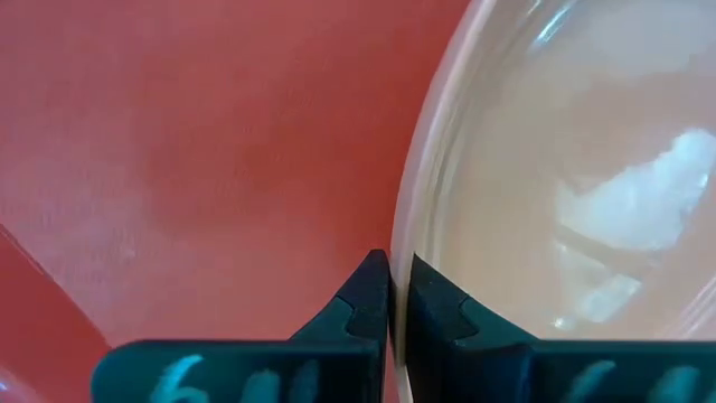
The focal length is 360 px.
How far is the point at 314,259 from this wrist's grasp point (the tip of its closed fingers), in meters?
0.043

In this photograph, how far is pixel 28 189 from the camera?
11.2cm

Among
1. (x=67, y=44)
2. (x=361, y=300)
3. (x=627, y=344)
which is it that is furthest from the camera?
(x=67, y=44)

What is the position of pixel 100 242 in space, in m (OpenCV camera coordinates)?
(-0.088, 0.013, 0.121)

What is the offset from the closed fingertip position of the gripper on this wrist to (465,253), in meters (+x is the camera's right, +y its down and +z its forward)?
(0.030, -0.001, 0.029)

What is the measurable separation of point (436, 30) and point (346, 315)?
4.24 inches

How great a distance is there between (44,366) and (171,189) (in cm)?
6.9

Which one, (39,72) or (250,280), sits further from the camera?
(250,280)

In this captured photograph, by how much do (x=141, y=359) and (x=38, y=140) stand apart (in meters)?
0.113

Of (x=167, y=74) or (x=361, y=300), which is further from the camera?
(x=167, y=74)

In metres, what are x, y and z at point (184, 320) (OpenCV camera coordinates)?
(-0.067, 0.044, 0.136)

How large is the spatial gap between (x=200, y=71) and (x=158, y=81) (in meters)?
0.013

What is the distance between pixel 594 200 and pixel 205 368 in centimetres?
15.6

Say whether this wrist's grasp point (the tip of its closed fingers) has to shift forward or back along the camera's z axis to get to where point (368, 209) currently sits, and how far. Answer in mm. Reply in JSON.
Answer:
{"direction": "forward", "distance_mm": 32}

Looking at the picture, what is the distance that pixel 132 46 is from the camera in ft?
0.356

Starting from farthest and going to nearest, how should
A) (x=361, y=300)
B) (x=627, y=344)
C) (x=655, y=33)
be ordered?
1. (x=655, y=33)
2. (x=361, y=300)
3. (x=627, y=344)

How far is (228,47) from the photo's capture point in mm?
115

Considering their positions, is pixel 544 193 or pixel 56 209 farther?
pixel 544 193

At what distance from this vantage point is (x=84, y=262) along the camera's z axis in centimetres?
12.2

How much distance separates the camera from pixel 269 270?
0.139 metres

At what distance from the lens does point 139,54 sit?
10.9 cm

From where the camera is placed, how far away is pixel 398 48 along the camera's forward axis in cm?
12.7

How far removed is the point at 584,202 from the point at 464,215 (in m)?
0.052

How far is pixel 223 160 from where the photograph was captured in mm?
124

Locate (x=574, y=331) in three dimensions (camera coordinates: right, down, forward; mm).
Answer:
(96, 57, 162)

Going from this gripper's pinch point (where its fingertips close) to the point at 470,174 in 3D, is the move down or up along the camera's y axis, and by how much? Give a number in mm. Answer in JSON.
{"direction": "up", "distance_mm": 30}

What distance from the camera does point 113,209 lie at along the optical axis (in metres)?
0.120
